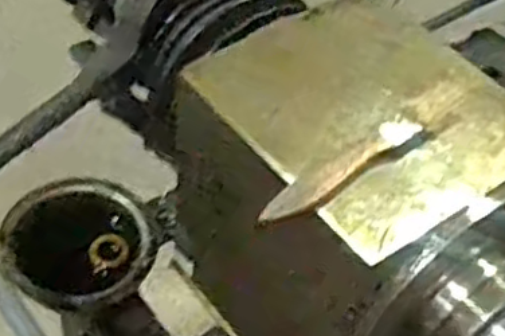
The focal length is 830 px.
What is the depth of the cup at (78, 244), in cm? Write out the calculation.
Opposite edges: (0, 244), (160, 244)
Real span ≈ 14.4 cm
Span in pixels = 160 − 0 = 160 px
Distance = focal length × real span ÷ span in pixels = 830 × 14.4 ÷ 160 = 74.7 cm
